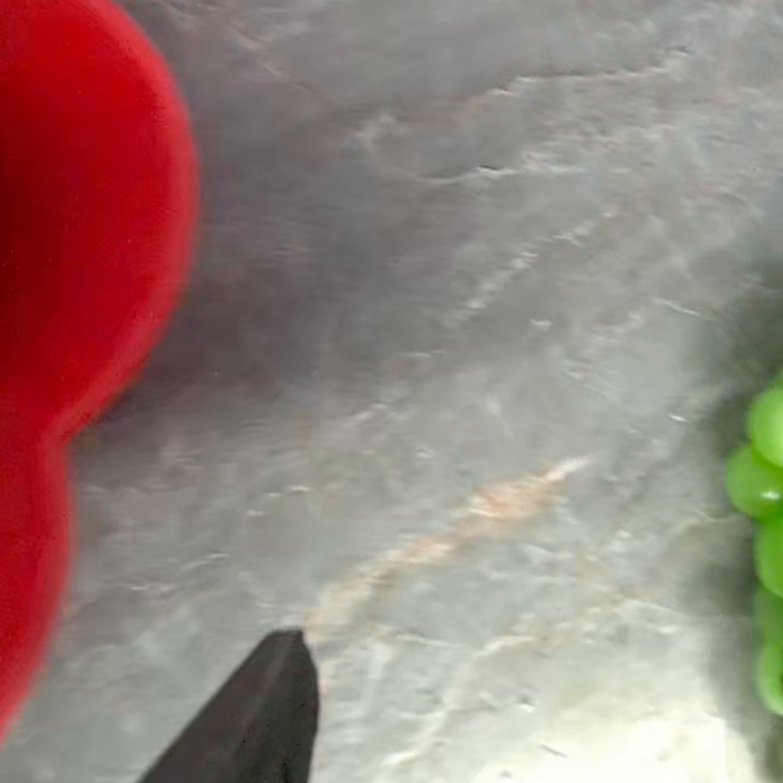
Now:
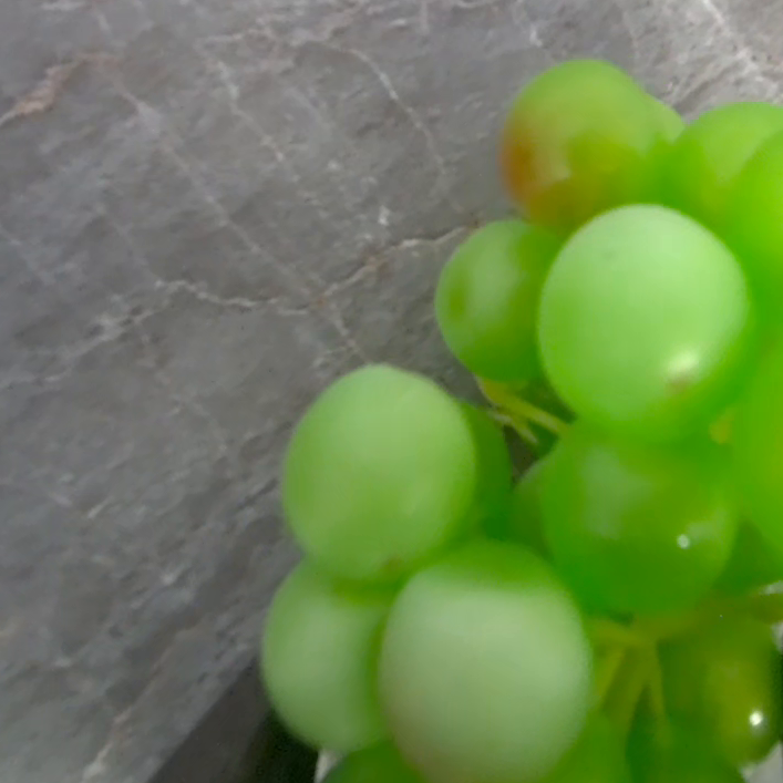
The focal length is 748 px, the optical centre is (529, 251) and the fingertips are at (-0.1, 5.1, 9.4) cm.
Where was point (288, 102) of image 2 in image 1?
[714, 219]
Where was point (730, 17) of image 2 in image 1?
out of view
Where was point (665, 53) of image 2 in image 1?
out of view
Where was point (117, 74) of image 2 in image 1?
[644, 202]
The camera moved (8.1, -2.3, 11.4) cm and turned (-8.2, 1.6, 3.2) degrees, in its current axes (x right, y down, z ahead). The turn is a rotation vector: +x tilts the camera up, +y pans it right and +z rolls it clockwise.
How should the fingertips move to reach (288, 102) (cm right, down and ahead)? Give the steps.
Same point in image 1: (714, 219)
Lens distortion: small
Without the rotation = (714, 219) rotated by (8.2, -1.6, -3.2) degrees = (690, 101)
Disparity in x = 690 - 288 = 402 px
Pixels from centre = 690 - 529 = 161 px
Depth = (focal length * move right - pixels from centre * move ahead) / disparity = (748 * 8.1 - 161 * 11.4) / 402 = (6058.8 - 1835.4) / 402 = 4223.4 / 402 = 10.5 cm
Right of the camera = (x - centre x) * depth / focal length = (288 - 529) * 10.5 / 748 = -3.4 cm
Down from the camera = (y - centre y) * depth / focal length = (102 - 251) * 10.5 / 748 = -2.1 cm
Offset = (right, down, depth) - fingertips = (-3.4, -2.1, 10.5) - (-0.1, 5.1, 9.4) = (-3.3, -7.2, 1.1) cm
Would the fingertips close on that exact spot? no
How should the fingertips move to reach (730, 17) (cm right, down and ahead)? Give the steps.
Same point in image 1: out of view, so can't triangulate
Estimated depth ≈ 12.0 cm
Right of the camera ≈ 3.2 cm
Down from the camera ≈ -3.5 cm
Offset = (right, down, depth) - fingertips = (3.2, -3.5, 12.0) - (-0.1, 5.1, 9.4) = (3.3, -8.6, 2.6) cm
Would the fingertips close on that exact spot? no
